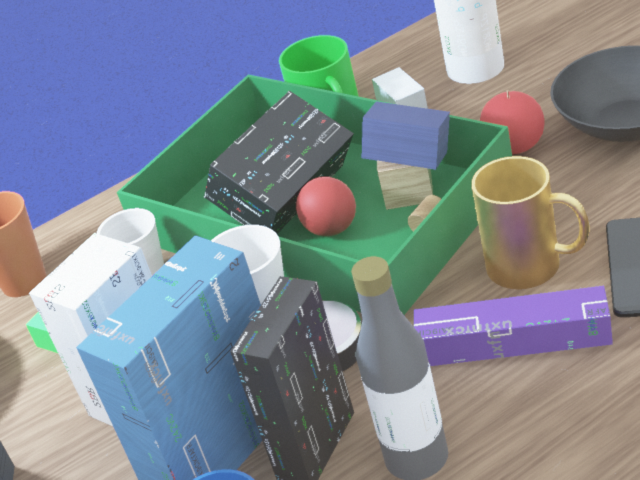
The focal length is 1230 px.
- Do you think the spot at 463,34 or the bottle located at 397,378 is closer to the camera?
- Looks like the bottle located at 397,378.
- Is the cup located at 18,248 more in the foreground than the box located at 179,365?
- No.
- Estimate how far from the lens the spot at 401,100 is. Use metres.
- It's 1.55 meters away.
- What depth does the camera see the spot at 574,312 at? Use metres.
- I'd estimate 1.18 meters.
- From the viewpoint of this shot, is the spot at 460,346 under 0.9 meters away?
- No.
